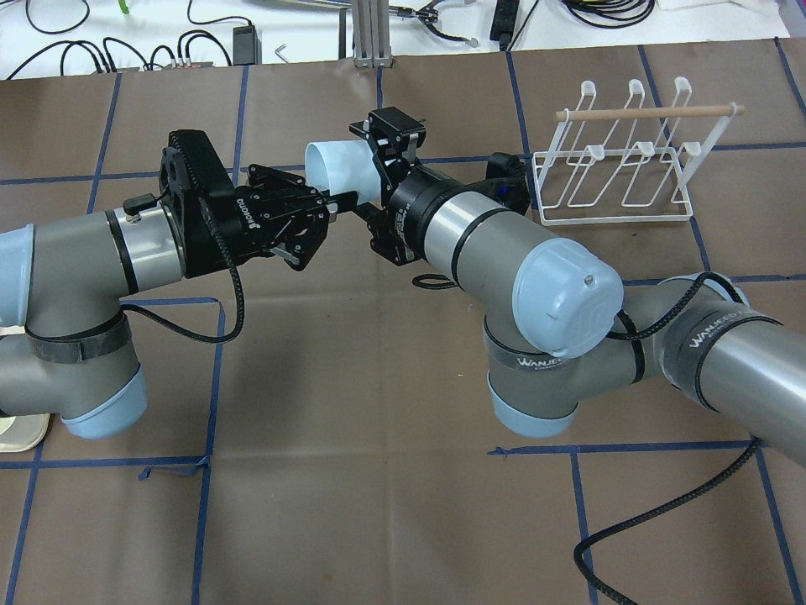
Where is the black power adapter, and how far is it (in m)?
(247, 52), 1.189 m
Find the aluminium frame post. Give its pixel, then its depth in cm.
(372, 50), 103.7 cm
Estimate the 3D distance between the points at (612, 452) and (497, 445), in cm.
14.9
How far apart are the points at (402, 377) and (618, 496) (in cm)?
31.5
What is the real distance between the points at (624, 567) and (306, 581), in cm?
39.0
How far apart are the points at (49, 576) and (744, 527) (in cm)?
87.4
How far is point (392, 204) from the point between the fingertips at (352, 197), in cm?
8.7
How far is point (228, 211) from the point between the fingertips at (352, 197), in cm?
14.0
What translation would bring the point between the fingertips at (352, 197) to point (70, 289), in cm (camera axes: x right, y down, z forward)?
-22.1, 9.7, -13.6
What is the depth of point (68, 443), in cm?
81.6
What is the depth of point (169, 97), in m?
1.081
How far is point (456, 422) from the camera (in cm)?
79.8
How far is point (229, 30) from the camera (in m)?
1.231
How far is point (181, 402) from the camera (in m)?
0.834
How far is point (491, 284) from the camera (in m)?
0.434
